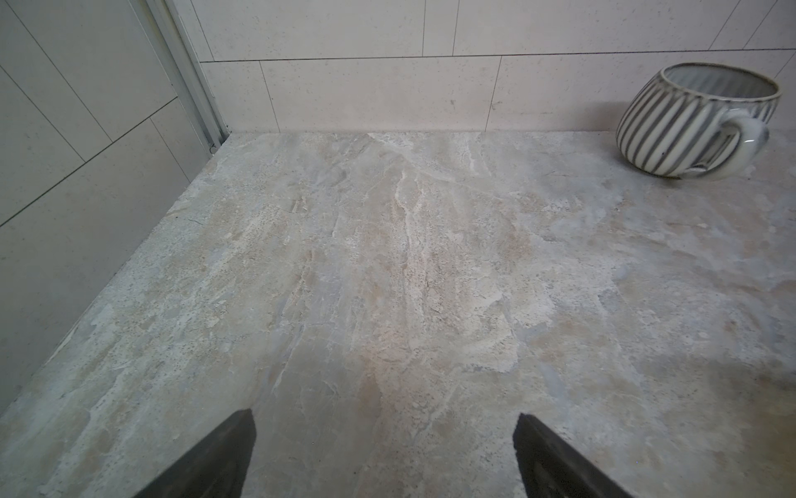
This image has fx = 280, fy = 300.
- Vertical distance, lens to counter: 0.176 m
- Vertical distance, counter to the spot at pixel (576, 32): 0.094 m
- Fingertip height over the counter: 0.072 m
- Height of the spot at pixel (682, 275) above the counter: 0.000 m
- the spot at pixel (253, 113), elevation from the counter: 0.017 m
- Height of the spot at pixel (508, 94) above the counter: 0.034 m
